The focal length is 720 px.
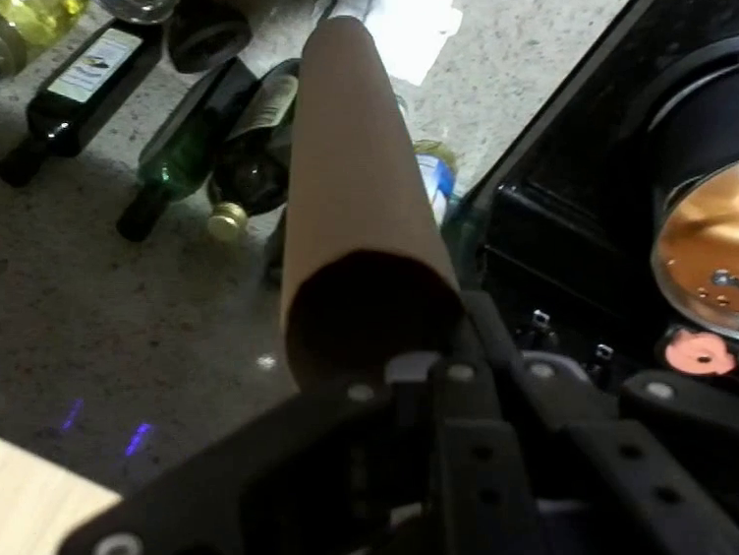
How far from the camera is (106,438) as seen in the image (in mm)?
602

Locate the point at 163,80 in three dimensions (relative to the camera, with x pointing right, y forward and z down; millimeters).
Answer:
(-251, 856, -239)

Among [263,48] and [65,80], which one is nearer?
[65,80]

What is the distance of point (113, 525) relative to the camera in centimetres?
9.0

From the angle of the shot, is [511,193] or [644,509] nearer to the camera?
[644,509]

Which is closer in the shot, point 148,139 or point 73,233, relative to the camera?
point 73,233

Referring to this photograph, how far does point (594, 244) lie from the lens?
2.724ft

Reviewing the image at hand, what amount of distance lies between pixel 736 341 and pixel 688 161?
19.4 cm

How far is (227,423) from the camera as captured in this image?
2.143 feet

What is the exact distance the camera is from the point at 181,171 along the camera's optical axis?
0.723m

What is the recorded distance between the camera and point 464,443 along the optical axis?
101mm

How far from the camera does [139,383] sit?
0.639 m

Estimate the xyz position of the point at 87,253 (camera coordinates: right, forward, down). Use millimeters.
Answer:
(-275, 687, -23)

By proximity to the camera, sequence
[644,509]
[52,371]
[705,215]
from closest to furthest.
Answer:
[644,509]
[52,371]
[705,215]

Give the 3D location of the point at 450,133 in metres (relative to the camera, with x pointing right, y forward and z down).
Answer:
(0.093, 0.839, -0.167)

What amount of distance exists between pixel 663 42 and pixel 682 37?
0.015 metres

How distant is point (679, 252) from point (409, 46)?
1.091 feet

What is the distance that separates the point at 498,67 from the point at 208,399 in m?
0.451

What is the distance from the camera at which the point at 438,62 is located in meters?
0.778

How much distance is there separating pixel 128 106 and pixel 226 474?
78.9 cm

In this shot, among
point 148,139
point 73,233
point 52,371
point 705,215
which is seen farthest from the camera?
point 148,139

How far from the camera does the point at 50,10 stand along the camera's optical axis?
2.500ft

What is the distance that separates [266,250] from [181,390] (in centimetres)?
19.2
